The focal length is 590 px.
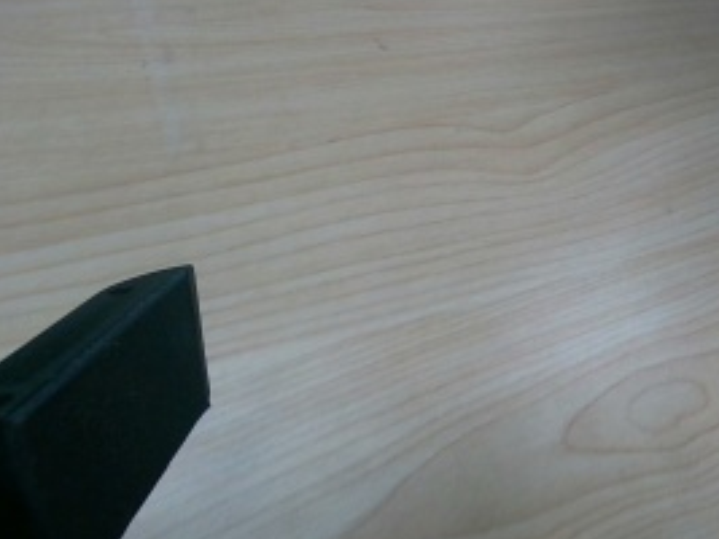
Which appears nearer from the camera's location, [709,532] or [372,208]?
[709,532]

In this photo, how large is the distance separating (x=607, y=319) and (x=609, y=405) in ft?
0.093

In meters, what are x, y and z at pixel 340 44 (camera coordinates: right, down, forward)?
(-0.008, -0.100, 0.263)

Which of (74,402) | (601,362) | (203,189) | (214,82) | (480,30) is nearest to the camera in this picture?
(74,402)

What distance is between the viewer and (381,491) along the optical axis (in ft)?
0.436

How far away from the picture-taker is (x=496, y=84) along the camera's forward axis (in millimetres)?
243

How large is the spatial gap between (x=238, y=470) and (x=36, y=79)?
185 millimetres

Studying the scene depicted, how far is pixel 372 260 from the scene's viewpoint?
17.9 cm

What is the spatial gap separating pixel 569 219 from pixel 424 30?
13.3 cm

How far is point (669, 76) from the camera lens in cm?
25.1

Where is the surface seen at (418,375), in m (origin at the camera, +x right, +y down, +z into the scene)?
(0.016, 0.028, 0.152)

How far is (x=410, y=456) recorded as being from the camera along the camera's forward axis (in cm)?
13.8

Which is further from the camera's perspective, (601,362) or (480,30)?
(480,30)

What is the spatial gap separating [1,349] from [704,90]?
10.90 inches

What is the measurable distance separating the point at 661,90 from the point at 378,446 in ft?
0.671

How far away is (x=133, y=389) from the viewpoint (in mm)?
78

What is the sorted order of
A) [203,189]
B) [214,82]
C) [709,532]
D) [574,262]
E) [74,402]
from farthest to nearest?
[214,82], [203,189], [574,262], [709,532], [74,402]

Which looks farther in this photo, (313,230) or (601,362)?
(313,230)

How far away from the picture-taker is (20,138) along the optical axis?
0.715 ft

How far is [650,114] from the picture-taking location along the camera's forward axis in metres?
0.231

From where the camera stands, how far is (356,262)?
0.178 m

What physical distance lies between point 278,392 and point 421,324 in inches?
1.66

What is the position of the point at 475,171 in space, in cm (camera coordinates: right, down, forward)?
(4.2, -3.5, 20.6)
